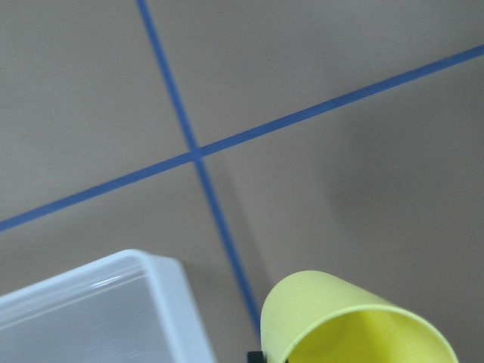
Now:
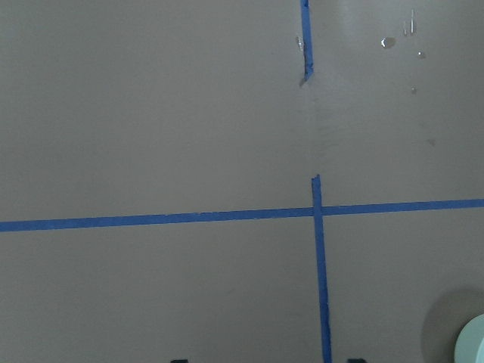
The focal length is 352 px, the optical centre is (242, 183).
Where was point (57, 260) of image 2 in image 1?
[306, 152]
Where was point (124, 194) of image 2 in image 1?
[347, 70]
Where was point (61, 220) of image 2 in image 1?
[296, 113]
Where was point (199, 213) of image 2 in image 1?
[431, 65]
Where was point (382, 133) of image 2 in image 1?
out of view
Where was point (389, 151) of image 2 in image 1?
out of view
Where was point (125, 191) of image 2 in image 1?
[347, 67]
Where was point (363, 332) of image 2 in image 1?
out of view
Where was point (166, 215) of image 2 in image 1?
[398, 76]
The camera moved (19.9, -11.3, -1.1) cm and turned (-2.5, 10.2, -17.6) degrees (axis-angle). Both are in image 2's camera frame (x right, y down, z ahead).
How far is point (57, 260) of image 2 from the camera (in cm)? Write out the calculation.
Same point in image 1: (306, 152)
Lens distortion: small
With the camera's turn undone = (306, 152) rotated by (2.5, -10.2, 17.6) degrees = (252, 148)
Shift in x = 252 - 57 = 195 px
Pixels from centre = 252 - 242 = 10 px
Depth = (focal length * move right - pixels from centre * move ahead) / shift = (352 * 19.9 - 10 * (-1.1)) / 195 = (7004.8 - (-11)) / 195 = 7015.8 / 195 = 36.0 cm
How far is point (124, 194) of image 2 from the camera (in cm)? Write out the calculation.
Same point in image 1: (347, 70)
Lens distortion: small
With the camera's turn undone = (347, 70) rotated by (2.5, -10.2, 17.6) degrees = (314, 85)
Shift in x = 314 - 124 = 190 px
Pixels from centre = 314 - 242 = 72 px
Depth = (focal length * move right - pixels from centre * move ahead) / shift = (352 * 19.9 - 72 * (-1.1)) / 190 = (7004.8 - (-79.2)) / 190 = 7084 / 190 = 37.3 cm
